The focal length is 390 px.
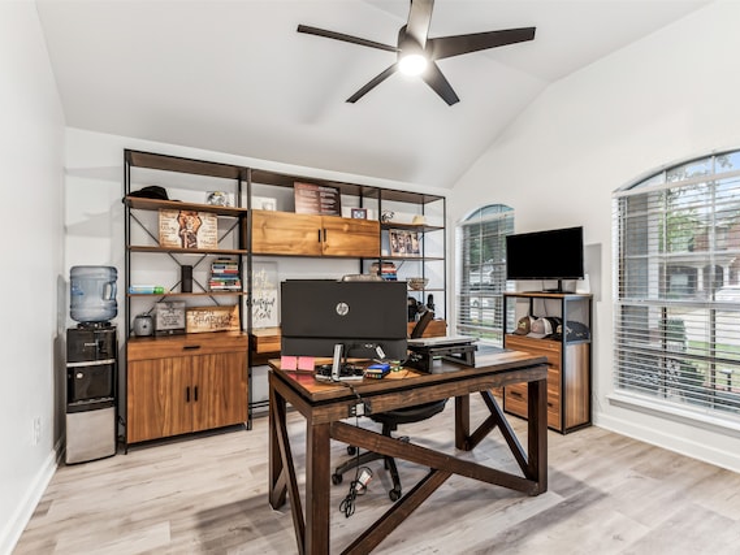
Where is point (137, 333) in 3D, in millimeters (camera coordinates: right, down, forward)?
(-1971, 475, 3388)

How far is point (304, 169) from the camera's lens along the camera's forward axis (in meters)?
4.22

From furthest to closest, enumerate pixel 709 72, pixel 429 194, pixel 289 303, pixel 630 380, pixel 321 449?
pixel 429 194 > pixel 630 380 > pixel 709 72 > pixel 289 303 > pixel 321 449

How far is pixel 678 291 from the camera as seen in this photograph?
302cm

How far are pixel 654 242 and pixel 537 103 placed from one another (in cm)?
184

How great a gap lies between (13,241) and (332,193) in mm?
2642

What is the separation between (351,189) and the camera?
4.34 m

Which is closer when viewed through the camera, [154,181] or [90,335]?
[90,335]

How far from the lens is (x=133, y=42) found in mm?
2766

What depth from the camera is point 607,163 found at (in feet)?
11.1

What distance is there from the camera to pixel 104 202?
11.0 feet

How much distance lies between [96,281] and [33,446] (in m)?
1.25

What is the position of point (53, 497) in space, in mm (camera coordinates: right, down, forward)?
(-1889, 1316, 2405)

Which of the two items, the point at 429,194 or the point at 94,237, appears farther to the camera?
the point at 429,194

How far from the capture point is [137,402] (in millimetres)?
3033

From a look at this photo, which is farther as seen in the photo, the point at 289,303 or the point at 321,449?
the point at 289,303

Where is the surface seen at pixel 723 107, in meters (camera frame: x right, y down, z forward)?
(2.48, -1.19, 2.68)

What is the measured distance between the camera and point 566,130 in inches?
147

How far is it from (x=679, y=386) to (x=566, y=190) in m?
1.92

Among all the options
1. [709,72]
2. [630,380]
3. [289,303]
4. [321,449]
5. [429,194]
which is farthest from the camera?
[429,194]

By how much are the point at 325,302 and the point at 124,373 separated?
99.1 inches

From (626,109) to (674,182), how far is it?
76 centimetres

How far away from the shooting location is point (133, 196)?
3189mm
